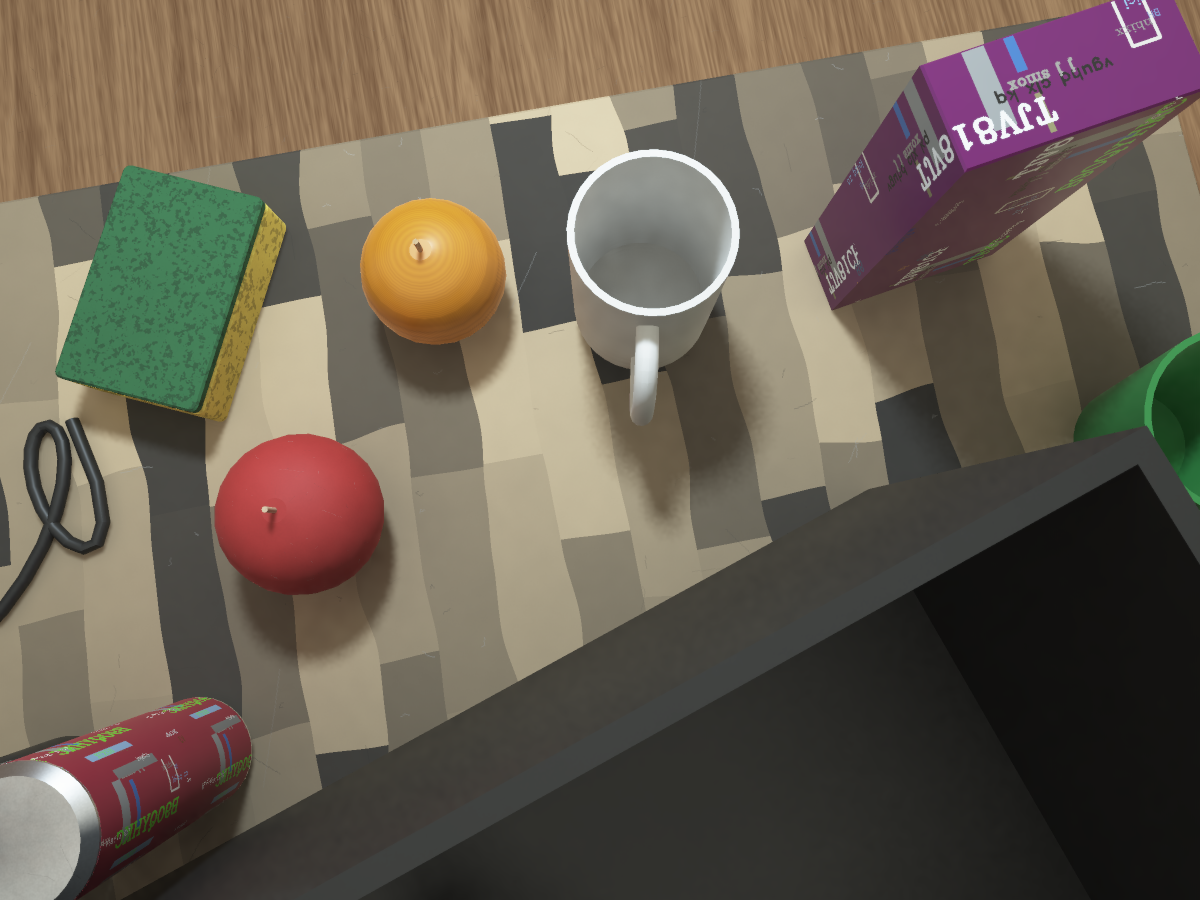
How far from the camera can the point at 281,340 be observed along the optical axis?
439 millimetres

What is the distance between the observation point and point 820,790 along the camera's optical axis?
0.409 m

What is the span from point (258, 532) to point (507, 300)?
6.66 inches

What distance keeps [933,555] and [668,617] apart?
0.512 ft

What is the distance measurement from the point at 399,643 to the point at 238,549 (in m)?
0.095

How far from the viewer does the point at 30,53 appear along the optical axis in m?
1.102

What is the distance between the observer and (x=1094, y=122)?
280mm

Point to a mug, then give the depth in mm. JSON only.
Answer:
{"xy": [650, 260], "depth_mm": 439}

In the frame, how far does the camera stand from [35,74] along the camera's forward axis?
1099mm

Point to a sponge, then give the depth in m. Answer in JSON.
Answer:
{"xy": [173, 294], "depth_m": 0.406}

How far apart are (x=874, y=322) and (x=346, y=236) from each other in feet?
0.914

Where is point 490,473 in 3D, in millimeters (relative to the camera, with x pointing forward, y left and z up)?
(430, 55, -12)

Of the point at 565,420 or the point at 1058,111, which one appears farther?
the point at 565,420

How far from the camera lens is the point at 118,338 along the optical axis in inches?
15.88

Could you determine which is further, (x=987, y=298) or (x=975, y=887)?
(x=987, y=298)

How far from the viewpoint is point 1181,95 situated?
281 millimetres

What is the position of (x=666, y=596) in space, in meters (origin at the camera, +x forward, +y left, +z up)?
(0.423, -0.033, -0.073)

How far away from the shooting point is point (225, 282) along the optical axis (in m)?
0.407
